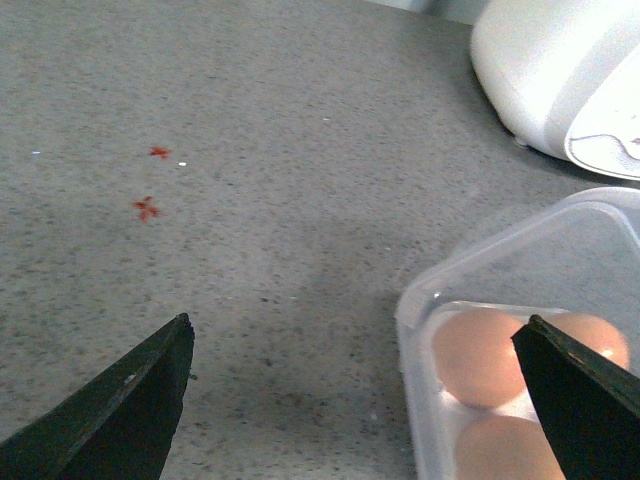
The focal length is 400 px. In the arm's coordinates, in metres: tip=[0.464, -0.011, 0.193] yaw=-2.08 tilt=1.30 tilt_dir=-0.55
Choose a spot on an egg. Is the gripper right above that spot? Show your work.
Egg: pixel (474, 352)
Where the gripper would land: (299, 453)
Error right in the picture ≈ 0.060 m
Error up in the picture ≈ 0.024 m
Picture right, in the arm's axes = (cos(yaw), sin(yaw)) = (cos(-2.08), sin(-2.08)) = (-0.487, -0.873)
Picture up, in the arm's axes = (-sin(yaw), cos(yaw)) = (0.873, -0.487)
Move = error right · picture right + error up · picture up = 0.060 · (-0.487, -0.873) + 0.024 · (0.873, -0.487) = (-0.008, -0.064) m
New position = tip + move = (0.464, -0.011) + (-0.008, -0.064) = (0.456, -0.075) m
Length of the move = √((-0.008)² + (-0.064)²) = 0.064 m
Lined up (within 0.02 m)? 0.064 ≥ 0.02, so no
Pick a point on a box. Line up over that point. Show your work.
Box: pixel (570, 259)
Where the gripper would land: (299, 453)
Error right in the picture ≈ 0.194 m
Error up in the picture ≈ 0.141 m
Picture right, in the arm's axes = (cos(yaw), sin(yaw)) = (cos(-2.08), sin(-2.08)) = (-0.487, -0.873)
Picture up, in the arm's axes = (-sin(yaw), cos(yaw)) = (0.873, -0.487)
Move = error right · picture right + error up · picture up = 0.194 · (-0.487, -0.873) + 0.141 · (0.873, -0.487) = (0.029, -0.238) m
New position = tip + move = (0.464, -0.011) + (0.029, -0.238) = (0.493, -0.249) m
Length of the move = √(0.029² + (-0.238)²) = 0.240 m
Lined up to begin with (within 0.02 m)? 0.240 ≥ 0.02, so no
